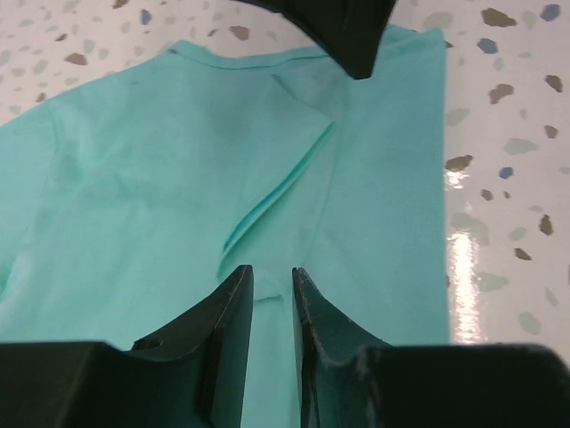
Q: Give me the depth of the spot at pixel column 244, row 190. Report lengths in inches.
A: 10.6 in
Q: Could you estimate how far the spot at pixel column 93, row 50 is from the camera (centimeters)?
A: 33.5 cm
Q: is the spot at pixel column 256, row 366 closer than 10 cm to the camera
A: nope
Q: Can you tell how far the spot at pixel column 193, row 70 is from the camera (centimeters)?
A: 30.6 cm
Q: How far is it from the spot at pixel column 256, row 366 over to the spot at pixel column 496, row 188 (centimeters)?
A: 20.3 cm
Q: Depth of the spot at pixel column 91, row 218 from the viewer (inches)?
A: 11.3 in
